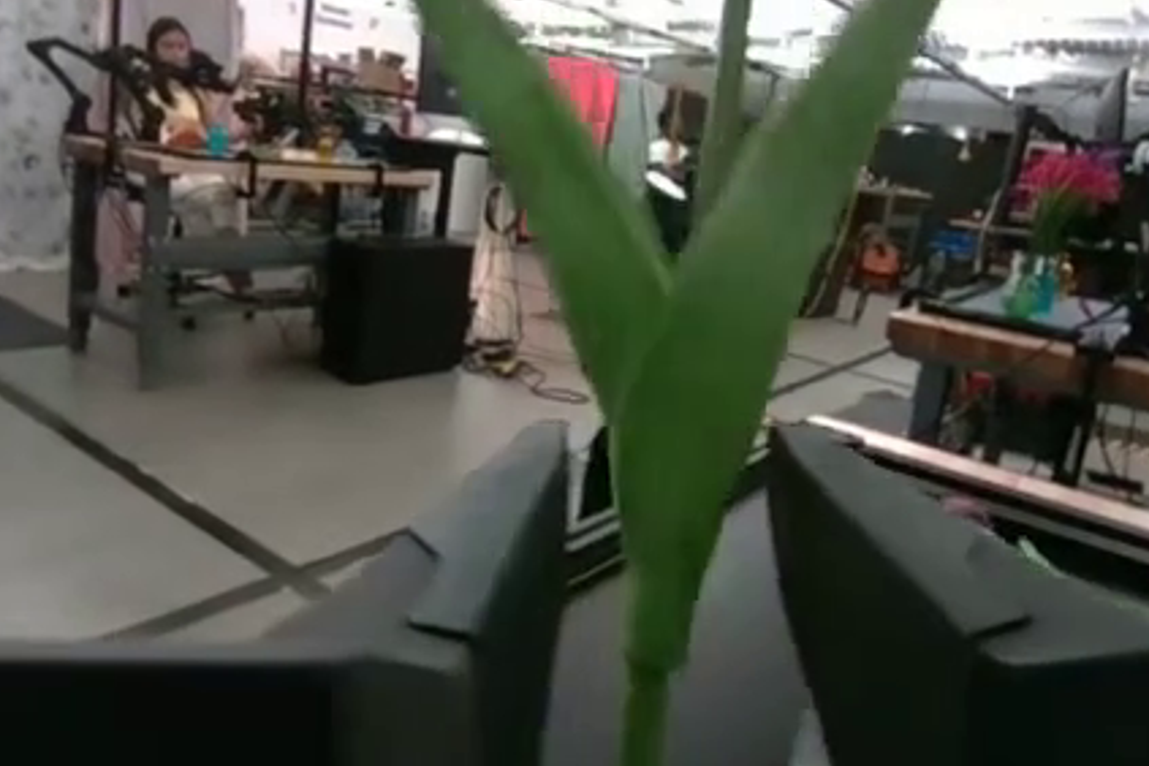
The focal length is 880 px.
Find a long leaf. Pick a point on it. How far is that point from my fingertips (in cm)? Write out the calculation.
Where the fingertips would meet: at (679, 468), depth ≈ 11.0 cm
Long leaf: at (685, 419), depth ≈ 8.8 cm
Forward = object depth - fingertip depth = 8.8 - 11.0 = -2.2 cm
Right of the fingertips ≈ -0.1 cm
Down from the fingertips ≈ -0.9 cm
Distance = √(forward² + right² + down²) = √((-2.2)² + (-0.1)² + (-0.9)²) = 2.4 cm
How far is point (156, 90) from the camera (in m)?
3.365
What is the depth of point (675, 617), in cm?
9.9
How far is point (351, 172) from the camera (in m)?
3.512
